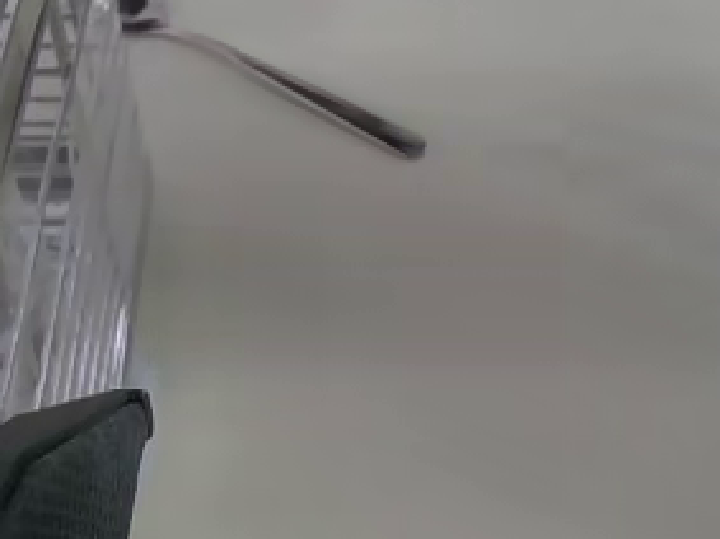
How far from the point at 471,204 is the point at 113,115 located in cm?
13.1

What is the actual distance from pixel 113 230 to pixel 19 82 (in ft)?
0.331

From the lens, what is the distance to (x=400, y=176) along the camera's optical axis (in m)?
0.365

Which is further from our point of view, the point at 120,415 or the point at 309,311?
the point at 309,311

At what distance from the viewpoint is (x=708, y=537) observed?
0.899 ft

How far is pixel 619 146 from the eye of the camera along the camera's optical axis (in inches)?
15.02

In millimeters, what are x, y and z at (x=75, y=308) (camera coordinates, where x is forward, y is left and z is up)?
(244, 68, -10)

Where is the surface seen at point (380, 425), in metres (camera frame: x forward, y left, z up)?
(0.294, -0.006, -0.046)

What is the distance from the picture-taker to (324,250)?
1.116 ft

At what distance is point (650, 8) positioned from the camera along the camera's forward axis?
0.443m

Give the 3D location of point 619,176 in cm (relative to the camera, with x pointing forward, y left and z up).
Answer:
(37.1, -9.5, 3.4)

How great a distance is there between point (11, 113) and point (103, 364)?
0.333 feet

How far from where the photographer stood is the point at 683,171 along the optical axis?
1.230ft

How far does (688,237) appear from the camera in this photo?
0.352m

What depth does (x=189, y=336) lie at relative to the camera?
1.032 feet

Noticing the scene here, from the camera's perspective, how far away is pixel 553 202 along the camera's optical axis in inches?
14.16

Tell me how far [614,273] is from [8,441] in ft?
0.930

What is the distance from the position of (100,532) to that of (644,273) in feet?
0.919

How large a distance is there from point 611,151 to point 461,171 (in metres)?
0.060
